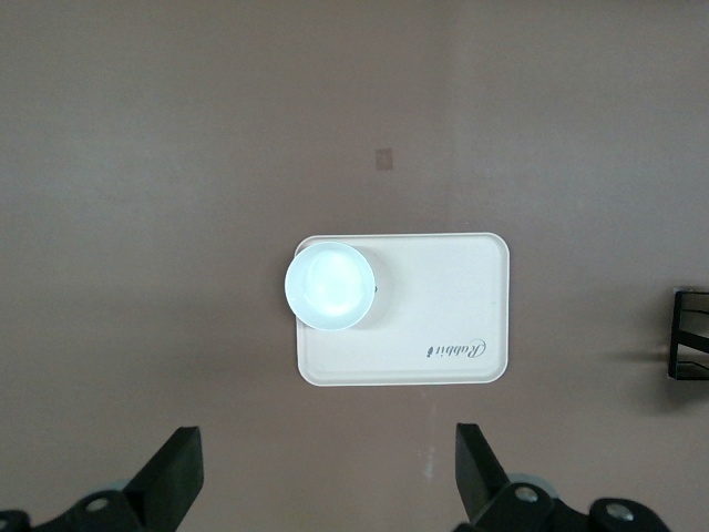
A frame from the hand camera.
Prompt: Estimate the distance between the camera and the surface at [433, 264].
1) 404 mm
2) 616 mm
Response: 2) 616 mm

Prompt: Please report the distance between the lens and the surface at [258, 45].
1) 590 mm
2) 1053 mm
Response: 1) 590 mm

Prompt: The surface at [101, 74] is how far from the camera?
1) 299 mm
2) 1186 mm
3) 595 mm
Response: 3) 595 mm

